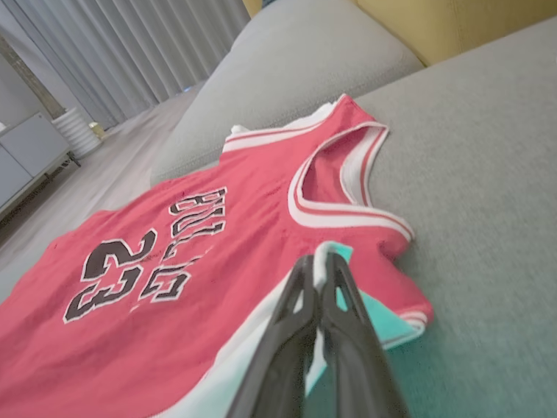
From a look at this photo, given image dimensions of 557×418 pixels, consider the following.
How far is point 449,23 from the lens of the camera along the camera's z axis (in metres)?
0.51

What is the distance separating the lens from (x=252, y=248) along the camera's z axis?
9.68 inches

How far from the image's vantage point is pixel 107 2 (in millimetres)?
3493

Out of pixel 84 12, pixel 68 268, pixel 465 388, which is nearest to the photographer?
pixel 465 388

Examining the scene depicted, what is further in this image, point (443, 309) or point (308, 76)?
point (308, 76)

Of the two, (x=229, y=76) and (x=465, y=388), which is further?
(x=229, y=76)

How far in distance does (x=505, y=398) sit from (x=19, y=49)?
14.382 ft

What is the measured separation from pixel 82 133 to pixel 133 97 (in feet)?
2.53

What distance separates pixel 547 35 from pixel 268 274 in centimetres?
35.0

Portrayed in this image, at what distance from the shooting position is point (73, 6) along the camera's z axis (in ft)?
11.58

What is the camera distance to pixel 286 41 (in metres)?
0.97

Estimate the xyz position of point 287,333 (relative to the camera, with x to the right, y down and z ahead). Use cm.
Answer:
(0.2, 2.6, 7.5)

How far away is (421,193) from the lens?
0.719ft

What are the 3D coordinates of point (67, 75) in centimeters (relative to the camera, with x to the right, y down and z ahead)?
(-207.3, -131.2, 387.6)

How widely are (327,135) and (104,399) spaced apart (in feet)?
0.83

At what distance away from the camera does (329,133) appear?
12.92 inches

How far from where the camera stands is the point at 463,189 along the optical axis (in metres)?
0.21

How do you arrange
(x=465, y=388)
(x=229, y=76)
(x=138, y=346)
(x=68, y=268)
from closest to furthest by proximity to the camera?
(x=465, y=388) → (x=138, y=346) → (x=68, y=268) → (x=229, y=76)

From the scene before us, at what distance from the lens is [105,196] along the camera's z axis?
2104mm

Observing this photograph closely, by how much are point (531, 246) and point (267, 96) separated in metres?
0.58

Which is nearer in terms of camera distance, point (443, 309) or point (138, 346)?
point (443, 309)

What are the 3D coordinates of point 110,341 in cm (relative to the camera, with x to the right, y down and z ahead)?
(-10.8, 8.6, 23.9)

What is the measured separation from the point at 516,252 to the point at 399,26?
71.9 centimetres
